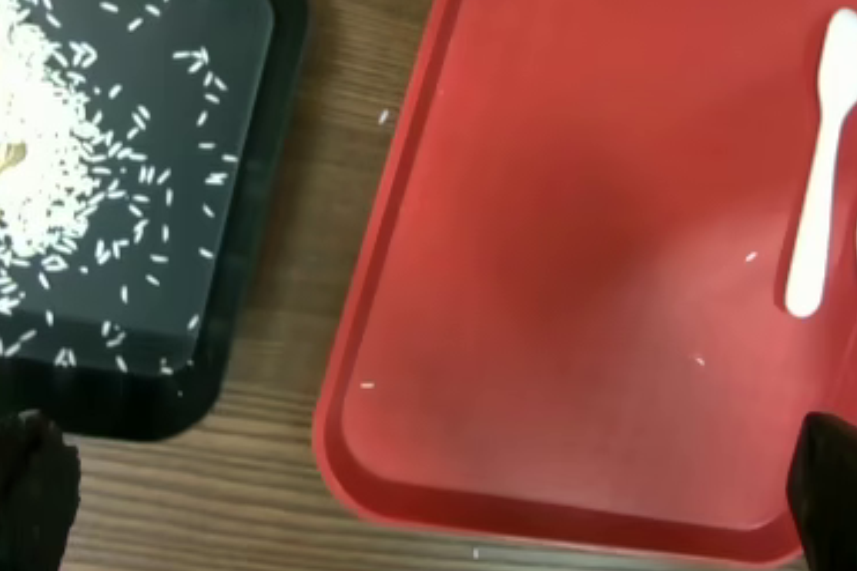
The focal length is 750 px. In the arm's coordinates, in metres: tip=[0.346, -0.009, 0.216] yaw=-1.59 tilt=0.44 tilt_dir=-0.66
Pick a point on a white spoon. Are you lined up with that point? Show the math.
White spoon: pixel (844, 72)
Spot straight below the gripper: (281, 211)
Offset right in the image ≈ 0.279 m
Offset up in the image ≈ 0.063 m
Image right, in the arm's axes = (cos(yaw), sin(yaw)) = (cos(-1.59), sin(-1.59)) = (-0.019, -1.000)
Image up, in the arm's axes = (-sin(yaw), cos(yaw)) = (1.000, -0.019)
Move = offset right × image right + offset up × image up = 0.279 × (-0.019, -1.000) + 0.063 × (1.000, -0.019) = (0.058, -0.280) m
Target = tip + move = (0.346, -0.009) + (0.058, -0.280) = (0.404, -0.289) m
Length of the move = √(0.058² + (-0.280)²) = 0.286 m
Lined up (within 0.02 m)? 0.286 ≥ 0.02, so no
